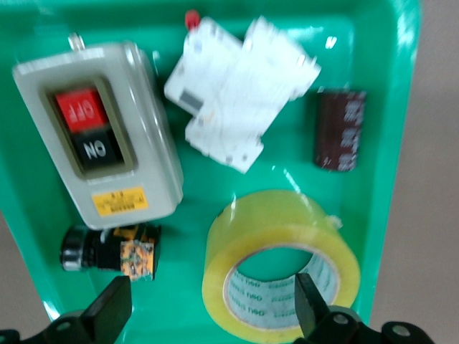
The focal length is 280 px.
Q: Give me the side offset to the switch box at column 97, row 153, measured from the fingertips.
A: Something like 6.0 cm to the left.
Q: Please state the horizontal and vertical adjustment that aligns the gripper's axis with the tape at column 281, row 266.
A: Move the gripper 5.4 cm to the right and 2.5 cm down.
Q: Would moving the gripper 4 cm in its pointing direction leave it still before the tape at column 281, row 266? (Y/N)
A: Y
